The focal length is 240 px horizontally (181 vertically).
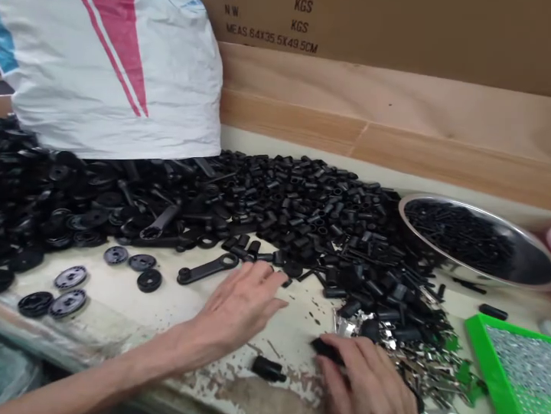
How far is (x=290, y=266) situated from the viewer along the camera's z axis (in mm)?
406

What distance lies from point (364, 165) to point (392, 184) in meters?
0.09

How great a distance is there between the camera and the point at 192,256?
0.39 meters

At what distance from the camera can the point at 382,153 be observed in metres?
0.56

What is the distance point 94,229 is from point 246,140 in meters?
0.47

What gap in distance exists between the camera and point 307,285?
39.4 cm

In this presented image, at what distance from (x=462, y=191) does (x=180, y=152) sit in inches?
24.95

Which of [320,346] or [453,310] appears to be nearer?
[320,346]

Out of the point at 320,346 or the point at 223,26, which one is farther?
the point at 223,26

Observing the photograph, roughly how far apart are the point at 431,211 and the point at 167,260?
0.56 meters

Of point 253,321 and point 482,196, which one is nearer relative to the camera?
point 253,321

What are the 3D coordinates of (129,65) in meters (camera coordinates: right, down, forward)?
(-0.212, -0.271, 0.313)

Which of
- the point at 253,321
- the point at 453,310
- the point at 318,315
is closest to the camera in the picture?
the point at 253,321

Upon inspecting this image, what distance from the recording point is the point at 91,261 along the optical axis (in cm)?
35.3

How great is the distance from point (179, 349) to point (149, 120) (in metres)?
0.40

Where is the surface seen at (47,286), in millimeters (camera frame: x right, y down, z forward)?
(-297, 135, 309)

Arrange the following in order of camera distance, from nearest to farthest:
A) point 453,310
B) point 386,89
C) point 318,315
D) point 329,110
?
point 318,315 → point 453,310 → point 386,89 → point 329,110

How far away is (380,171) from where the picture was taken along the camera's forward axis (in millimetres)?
596

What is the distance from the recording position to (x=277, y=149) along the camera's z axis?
639 millimetres

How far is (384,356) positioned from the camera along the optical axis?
0.28 m

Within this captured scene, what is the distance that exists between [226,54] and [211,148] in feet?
0.95

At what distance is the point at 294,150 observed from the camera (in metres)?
0.63

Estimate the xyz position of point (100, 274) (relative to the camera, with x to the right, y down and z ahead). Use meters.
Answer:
(-0.249, 0.125, 0.340)
